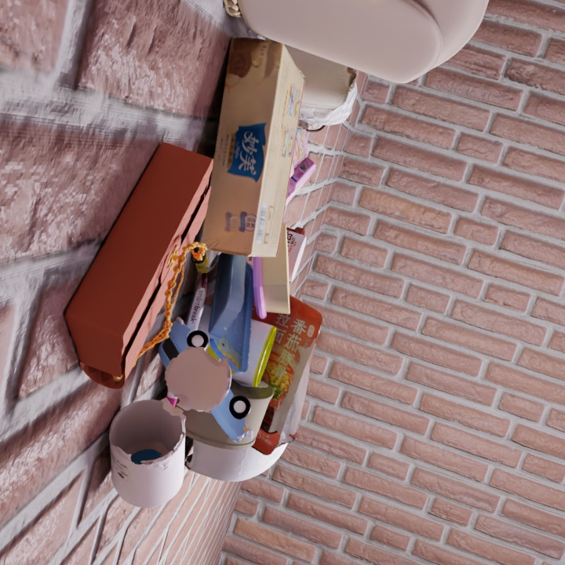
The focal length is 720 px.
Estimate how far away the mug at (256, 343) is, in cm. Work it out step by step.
Opposite edges: (199, 326), (272, 348)
Real size ~ 9.9 cm
Size in the image = sqrt((272 - 199)**2 + (348 - 326)**2) = 76 px
Distance from the camera = focal length * real size / size in the image = 720 * 9.9 / 76 = 93.8 cm
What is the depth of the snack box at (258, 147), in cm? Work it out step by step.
Opposite edges: (270, 40), (239, 254)
Real size ~ 22.8 cm
Size in the image = sqrt((270 - 239)**2 + (254 - 40)**2) = 216 px
Distance from the camera = focal length * real size / size in the image = 720 * 22.8 / 216 = 76.0 cm
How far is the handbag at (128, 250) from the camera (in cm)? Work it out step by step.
Opposite edges: (199, 154), (85, 372)
Real size ~ 19.8 cm
Size in the image = sqrt((199 - 85)**2 + (372 - 154)**2) = 246 px
Distance from the camera = focal length * real size / size in the image = 720 * 19.8 / 246 = 58.0 cm
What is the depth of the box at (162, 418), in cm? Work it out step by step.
Opposite edges: (199, 346), (124, 500)
Real size ~ 17.6 cm
Size in the image = sqrt((199 - 124)**2 + (500 - 346)**2) = 171 px
Distance from the camera = focal length * real size / size in the image = 720 * 17.6 / 171 = 74.1 cm
